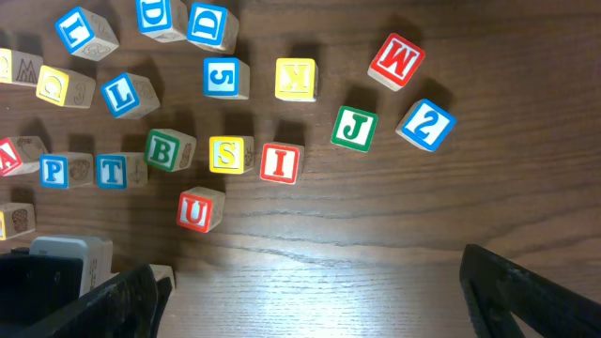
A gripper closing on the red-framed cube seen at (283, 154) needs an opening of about 3.2 centimeters.
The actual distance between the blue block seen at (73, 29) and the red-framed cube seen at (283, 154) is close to 21.3 centimeters.
